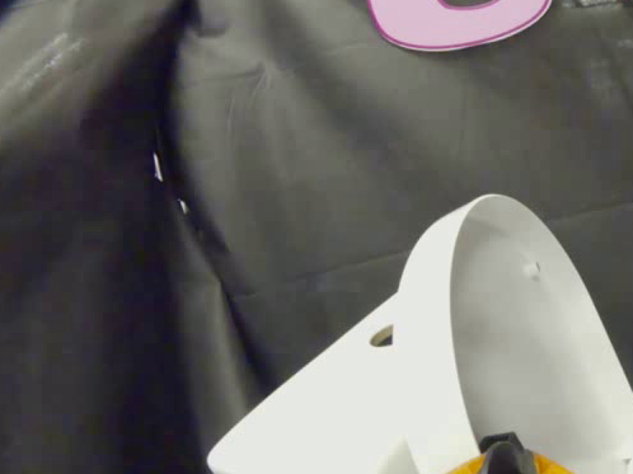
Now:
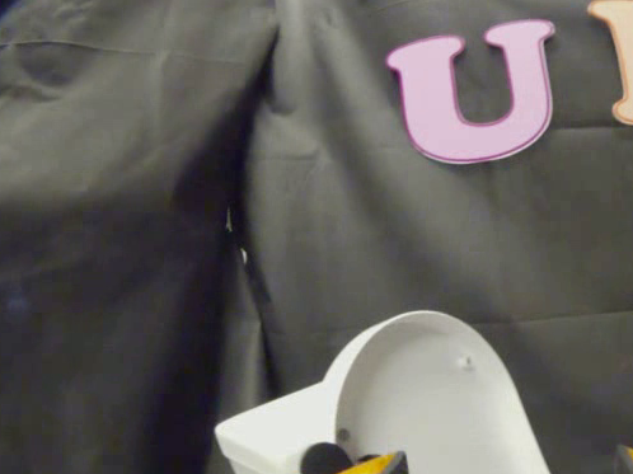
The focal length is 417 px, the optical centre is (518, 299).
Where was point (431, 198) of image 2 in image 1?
[413, 93]
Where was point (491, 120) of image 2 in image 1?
[480, 3]
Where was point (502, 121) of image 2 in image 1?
[495, 3]
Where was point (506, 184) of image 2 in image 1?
[505, 69]
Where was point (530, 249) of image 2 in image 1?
[548, 142]
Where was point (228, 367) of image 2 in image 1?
[193, 352]
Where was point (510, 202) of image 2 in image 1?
[511, 88]
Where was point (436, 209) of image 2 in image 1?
[421, 104]
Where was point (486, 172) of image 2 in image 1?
[479, 58]
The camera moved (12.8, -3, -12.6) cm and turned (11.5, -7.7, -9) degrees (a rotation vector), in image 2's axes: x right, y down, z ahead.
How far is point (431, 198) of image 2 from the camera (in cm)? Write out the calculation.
In image 1: (413, 93)
Lens distortion: too large to triangulate
Estimated depth ≈ 68.7 cm
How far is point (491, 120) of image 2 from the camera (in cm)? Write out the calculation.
In image 1: (480, 3)
Lens distortion: too large to triangulate
Estimated depth ≈ 65.6 cm
